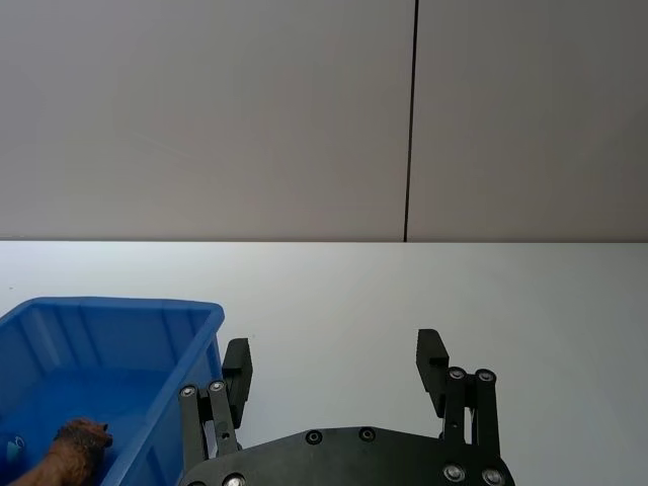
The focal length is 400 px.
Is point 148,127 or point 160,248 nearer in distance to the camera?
point 148,127

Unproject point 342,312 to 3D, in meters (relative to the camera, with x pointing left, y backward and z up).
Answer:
(-0.022, -0.428, -0.074)

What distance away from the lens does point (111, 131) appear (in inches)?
21.28

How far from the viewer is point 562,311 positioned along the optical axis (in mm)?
415

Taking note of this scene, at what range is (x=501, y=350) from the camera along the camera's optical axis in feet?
1.204

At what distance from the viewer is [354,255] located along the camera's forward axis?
0.536 m

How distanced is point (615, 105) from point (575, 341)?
0.302 m

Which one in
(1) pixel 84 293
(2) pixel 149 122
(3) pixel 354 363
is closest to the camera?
(3) pixel 354 363

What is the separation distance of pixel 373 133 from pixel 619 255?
0.354 metres

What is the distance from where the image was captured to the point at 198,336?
28.5cm

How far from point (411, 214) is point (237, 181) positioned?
249mm

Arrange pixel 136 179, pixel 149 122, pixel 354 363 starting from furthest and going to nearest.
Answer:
pixel 136 179 > pixel 149 122 > pixel 354 363

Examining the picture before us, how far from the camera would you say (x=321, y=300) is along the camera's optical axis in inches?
17.64

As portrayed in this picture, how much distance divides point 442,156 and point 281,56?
240mm

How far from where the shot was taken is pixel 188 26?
0.478 meters

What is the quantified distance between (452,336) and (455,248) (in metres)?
0.186

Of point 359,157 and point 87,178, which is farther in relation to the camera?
point 87,178

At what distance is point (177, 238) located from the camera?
60.7cm

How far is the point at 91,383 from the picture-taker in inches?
13.36

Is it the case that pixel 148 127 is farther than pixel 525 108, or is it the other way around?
pixel 148 127

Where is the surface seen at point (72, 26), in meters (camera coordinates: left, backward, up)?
(0.308, -0.487, 0.267)

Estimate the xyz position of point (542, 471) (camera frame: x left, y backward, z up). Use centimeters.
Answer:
(-14.5, -26.1, -15.1)

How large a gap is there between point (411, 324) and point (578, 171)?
1.053 ft
